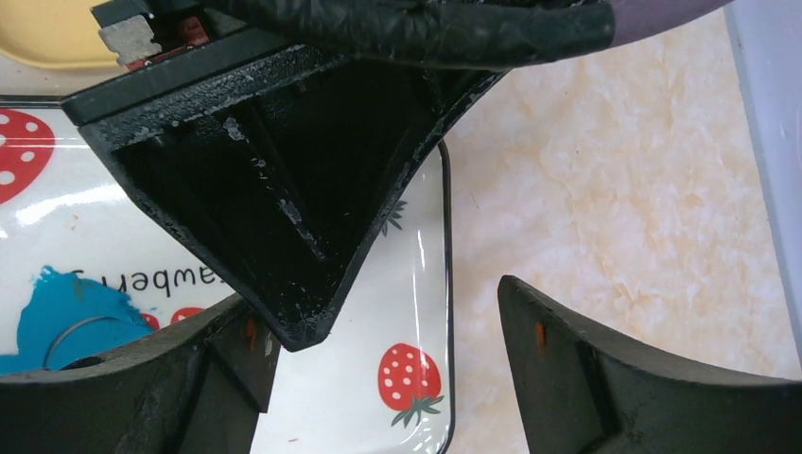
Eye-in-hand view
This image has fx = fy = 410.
do i go right to grab the white strawberry tray @ (363,390)? (Y/N)

N

What is the depth gap between the gripper fingertips and the white strawberry tray @ (363,390), along the approach direction only? A rough figure will do.

0.02 metres

